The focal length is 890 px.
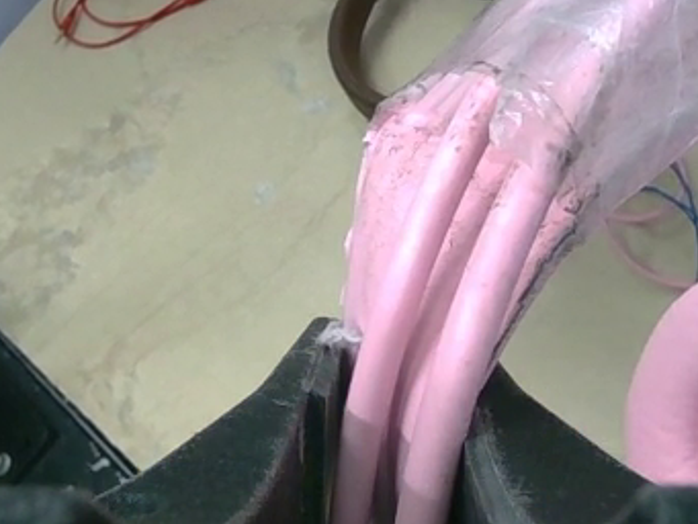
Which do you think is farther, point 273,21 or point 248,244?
point 273,21

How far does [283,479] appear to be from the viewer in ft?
0.27

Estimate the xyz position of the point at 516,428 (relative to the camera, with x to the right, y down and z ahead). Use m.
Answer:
(0.018, 0.018, 0.094)

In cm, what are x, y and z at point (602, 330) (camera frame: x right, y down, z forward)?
(13.3, 3.6, 45.8)

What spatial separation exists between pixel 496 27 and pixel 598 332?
372 millimetres

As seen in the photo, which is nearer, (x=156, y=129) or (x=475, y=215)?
(x=475, y=215)

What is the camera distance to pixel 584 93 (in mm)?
97

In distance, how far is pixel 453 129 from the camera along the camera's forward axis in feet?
0.33

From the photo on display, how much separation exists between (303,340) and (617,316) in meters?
0.36

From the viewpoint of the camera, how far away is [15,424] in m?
0.58

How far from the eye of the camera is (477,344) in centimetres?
9.4

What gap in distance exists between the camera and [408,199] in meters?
0.11

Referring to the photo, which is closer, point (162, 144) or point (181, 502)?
point (181, 502)

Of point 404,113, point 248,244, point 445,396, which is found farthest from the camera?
point 248,244

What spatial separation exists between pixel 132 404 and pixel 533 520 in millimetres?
515

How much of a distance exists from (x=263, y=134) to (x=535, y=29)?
0.52 m

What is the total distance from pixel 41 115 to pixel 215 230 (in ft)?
0.72

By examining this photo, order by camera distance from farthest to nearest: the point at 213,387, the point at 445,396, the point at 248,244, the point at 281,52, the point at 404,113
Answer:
the point at 281,52, the point at 248,244, the point at 213,387, the point at 404,113, the point at 445,396

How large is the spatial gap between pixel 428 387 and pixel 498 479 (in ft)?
0.06

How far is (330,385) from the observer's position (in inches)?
4.30

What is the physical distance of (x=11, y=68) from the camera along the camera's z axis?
0.76 meters

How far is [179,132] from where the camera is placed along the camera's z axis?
2.116 feet

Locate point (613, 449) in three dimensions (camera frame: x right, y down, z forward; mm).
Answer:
(130, 92, 430)
